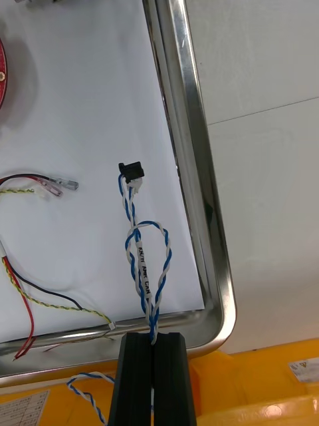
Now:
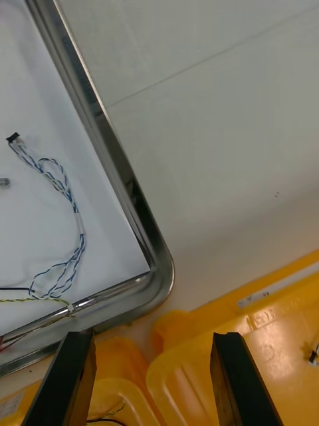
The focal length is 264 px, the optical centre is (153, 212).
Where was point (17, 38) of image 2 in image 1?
[121, 28]
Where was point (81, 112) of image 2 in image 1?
[173, 126]
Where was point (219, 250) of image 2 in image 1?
[280, 302]
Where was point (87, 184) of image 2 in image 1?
[160, 206]
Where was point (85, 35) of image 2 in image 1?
[198, 38]
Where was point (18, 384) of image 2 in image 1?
[43, 382]
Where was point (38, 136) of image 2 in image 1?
[120, 143]
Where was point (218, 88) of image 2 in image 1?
out of view
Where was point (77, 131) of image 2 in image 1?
[163, 146]
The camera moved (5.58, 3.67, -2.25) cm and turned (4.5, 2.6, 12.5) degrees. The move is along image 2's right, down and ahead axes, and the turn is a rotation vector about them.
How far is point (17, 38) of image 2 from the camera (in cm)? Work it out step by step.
Same point in image 1: (121, 28)
Lens distortion: small
Corrected for the turn = (121, 28) rotated by (-4.5, -2.6, -12.5) degrees = (75, 67)
Disparity in x = 75 - 17 = 58 px
Pixels from centre = 75 - 153 = -78 px
Depth = (focal length · move right - pixels from centre · move ahead) / disparity = (264 · 5.58 - (-78) · (-2.25)) / 58 = (1473.12 - 175.5) / 58 = 1297.62 / 58 = 22.4 cm
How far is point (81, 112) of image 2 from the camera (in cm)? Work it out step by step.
Same point in image 1: (173, 126)
Lens distortion: small
Corrected for the turn = (173, 126) rotated by (-4.5, -2.6, -12.5) degrees = (144, 147)
Disparity in x = 144 - 81 = 63 px
Pixels from centre = 144 - 153 = -9 px
Depth = (focal length · move right - pixels from centre · move ahead) / disparity = (264 · 5.58 - (-9) · (-2.25)) / 63 = (1473.12 - 20.25) / 63 = 1452.87 / 63 = 23.1 cm
